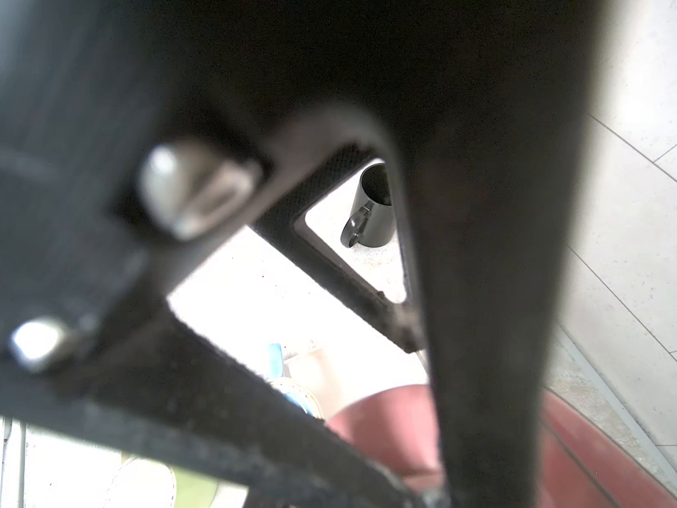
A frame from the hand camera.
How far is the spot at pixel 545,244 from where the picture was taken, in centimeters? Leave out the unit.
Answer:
3.5
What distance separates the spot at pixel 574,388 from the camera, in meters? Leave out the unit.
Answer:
0.426
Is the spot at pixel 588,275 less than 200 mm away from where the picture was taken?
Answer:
no
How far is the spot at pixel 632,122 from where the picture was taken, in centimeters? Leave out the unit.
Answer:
37.6
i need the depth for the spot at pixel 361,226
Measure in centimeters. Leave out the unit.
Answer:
45.4
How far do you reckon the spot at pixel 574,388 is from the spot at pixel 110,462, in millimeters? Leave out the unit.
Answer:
602
